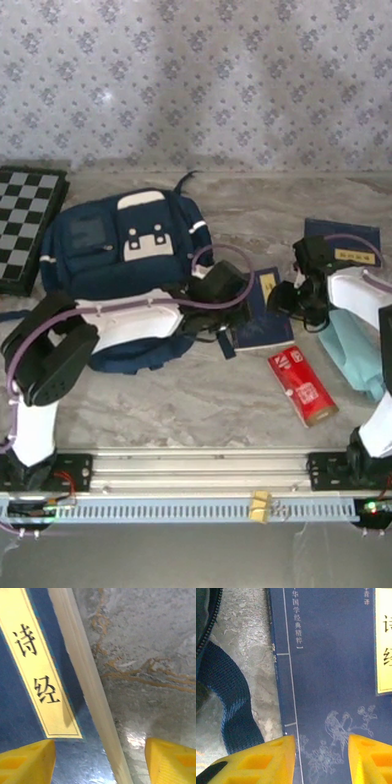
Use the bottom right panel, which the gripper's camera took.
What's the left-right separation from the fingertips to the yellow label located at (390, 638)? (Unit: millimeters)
Probably 61 millimeters right.
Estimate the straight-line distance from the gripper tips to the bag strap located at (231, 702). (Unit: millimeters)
Estimated at 62 millimeters.
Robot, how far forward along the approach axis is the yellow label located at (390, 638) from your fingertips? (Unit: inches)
Estimated 3.2 inches.
